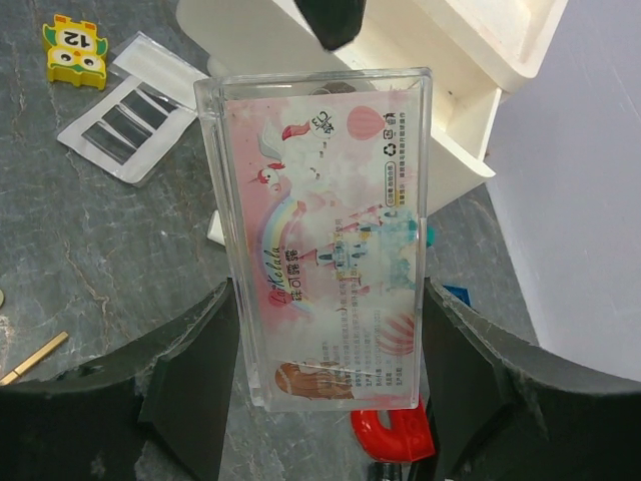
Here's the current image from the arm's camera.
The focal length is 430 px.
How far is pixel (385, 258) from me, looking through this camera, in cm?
From the viewpoint of this photo, pixel (385, 258) is 13.0 centimeters away.
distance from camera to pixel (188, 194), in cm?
Measured from the camera, pixel (188, 194) is 44.3 centimeters away.
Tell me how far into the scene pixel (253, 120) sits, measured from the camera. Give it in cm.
Relative to the camera, pixel (253, 120) sits at a depth of 11.5 centimeters.
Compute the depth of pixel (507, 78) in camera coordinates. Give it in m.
Measured from the camera, pixel (507, 78) is 0.379 meters away.
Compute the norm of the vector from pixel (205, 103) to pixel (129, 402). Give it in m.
The segment joining pixel (205, 103) and pixel (129, 402) has a length of 0.077 meters.
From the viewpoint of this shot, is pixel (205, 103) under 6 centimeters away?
No.
